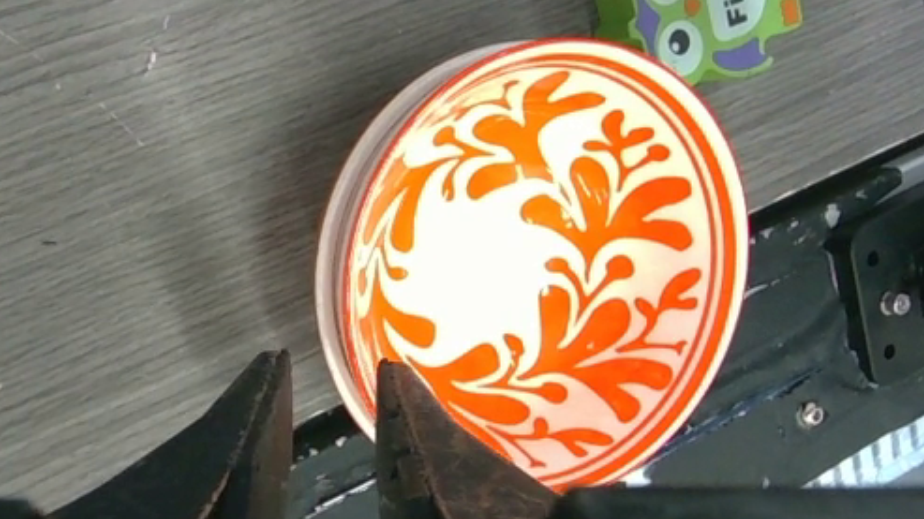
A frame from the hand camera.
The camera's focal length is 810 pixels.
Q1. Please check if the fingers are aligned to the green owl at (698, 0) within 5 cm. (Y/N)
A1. N.

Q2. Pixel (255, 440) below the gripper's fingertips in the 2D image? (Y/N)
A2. Y.

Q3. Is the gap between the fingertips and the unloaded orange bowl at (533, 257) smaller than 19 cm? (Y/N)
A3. Y.

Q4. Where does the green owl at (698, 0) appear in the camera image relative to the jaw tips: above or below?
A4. Above.

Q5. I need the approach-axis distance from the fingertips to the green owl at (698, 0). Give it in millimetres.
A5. 153 mm.

